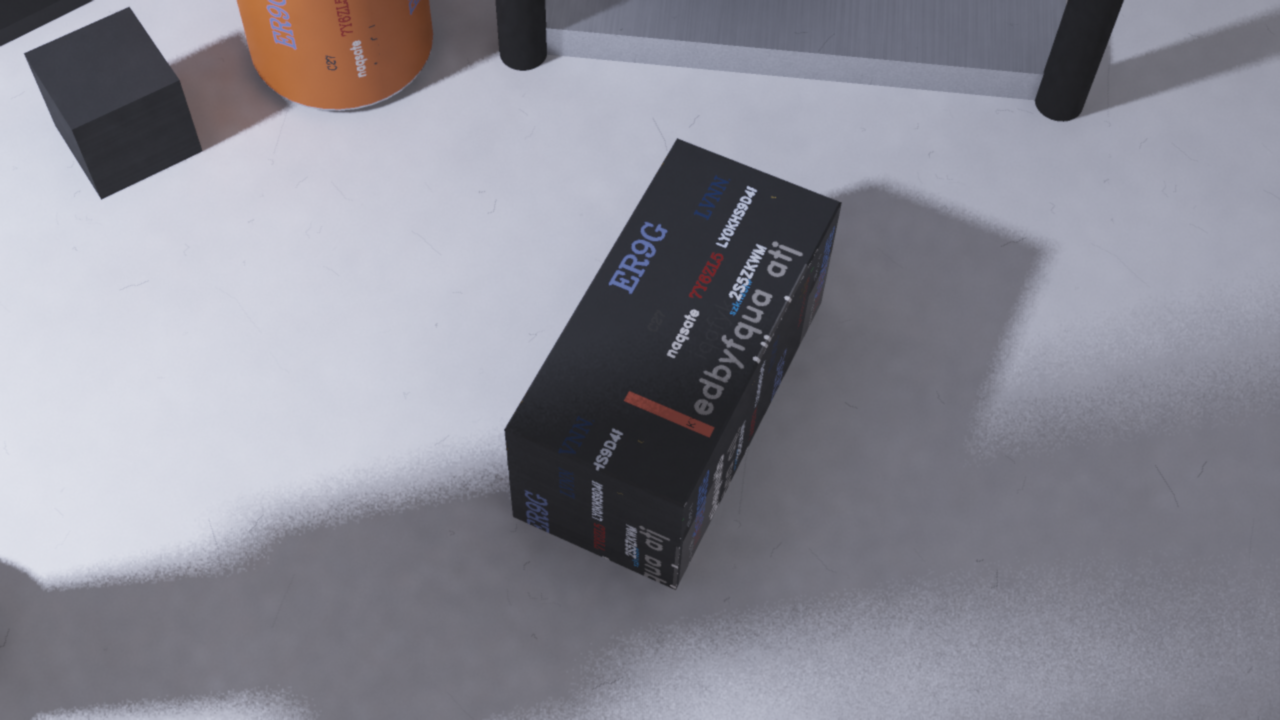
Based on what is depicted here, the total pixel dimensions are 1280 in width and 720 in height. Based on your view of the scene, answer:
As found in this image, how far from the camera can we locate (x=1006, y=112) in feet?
2.269

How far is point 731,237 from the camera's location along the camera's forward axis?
1.896 ft

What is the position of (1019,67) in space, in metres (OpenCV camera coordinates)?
(0.151, -0.116, 0.683)

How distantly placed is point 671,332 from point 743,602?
9.7 cm

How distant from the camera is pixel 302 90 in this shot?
2.203 ft

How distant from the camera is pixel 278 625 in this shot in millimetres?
573

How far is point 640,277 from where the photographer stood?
56.9cm

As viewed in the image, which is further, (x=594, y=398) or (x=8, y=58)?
(x=8, y=58)

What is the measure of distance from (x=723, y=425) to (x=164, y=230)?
24.6cm

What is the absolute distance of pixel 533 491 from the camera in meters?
0.569

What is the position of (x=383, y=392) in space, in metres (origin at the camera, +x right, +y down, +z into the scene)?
(-0.093, 0.012, 0.620)

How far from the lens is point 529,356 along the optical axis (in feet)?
2.062

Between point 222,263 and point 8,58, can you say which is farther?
point 8,58

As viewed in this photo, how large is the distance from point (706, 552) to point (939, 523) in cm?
8.2

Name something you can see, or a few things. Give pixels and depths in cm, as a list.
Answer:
- cube (115,102): 63.0 cm

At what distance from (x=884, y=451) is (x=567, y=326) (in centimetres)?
13.0

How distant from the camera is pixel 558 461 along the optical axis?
541 millimetres

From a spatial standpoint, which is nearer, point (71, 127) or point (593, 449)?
point (593, 449)
